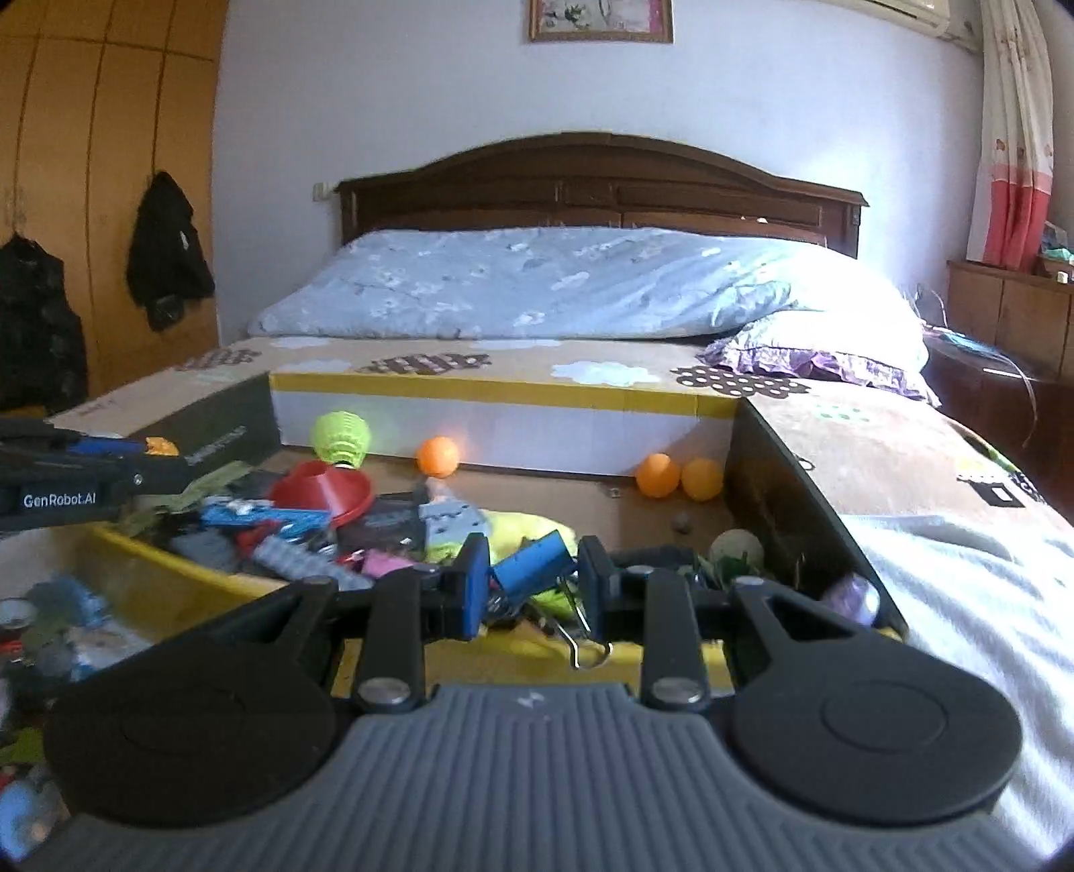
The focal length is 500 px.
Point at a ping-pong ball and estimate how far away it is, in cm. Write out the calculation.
Location: (438, 457)
Opposite edges: (416, 455), (459, 458)
Size in the image = √((459 − 416)² + (458 − 455)²) = 43 px
Physical size ≈ 4.3 cm
Depth = focal length × physical size ÷ size in the image = 500 × 4.3 ÷ 43 = 50.0 cm
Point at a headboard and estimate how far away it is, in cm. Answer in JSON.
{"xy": [597, 180], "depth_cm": 170.2}
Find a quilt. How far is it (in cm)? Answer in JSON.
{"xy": [537, 286], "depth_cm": 132.1}
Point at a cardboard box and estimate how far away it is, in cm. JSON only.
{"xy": [497, 391], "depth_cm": 47.9}
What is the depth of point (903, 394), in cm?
81.2
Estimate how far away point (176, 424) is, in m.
0.370
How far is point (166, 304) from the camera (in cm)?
188.9
